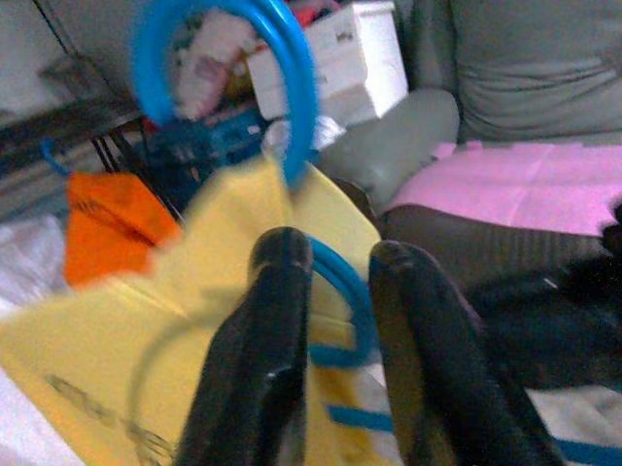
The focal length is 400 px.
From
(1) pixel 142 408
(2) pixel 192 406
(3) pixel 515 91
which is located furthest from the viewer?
(3) pixel 515 91

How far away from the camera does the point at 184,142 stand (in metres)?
1.064

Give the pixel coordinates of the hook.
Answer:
(292,87)

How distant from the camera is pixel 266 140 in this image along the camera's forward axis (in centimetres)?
103.7

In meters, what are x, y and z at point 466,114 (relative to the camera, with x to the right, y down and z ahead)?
(0.438, -0.332, 1.107)

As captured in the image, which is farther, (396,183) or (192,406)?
(396,183)

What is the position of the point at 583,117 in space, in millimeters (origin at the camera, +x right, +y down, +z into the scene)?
(650, -271, 930)

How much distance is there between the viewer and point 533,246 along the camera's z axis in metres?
0.703

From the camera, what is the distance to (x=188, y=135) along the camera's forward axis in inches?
41.45

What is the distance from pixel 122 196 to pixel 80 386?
2.332ft

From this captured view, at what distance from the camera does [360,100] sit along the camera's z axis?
0.996 metres

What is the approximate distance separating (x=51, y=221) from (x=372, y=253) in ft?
2.748

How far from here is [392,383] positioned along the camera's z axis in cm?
7.9

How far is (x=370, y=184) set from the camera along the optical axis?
864 mm

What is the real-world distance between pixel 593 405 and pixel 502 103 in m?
0.726

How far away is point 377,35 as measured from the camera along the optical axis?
103.1 cm

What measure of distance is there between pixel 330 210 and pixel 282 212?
2.0 cm

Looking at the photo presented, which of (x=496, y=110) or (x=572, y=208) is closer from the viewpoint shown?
(x=572, y=208)
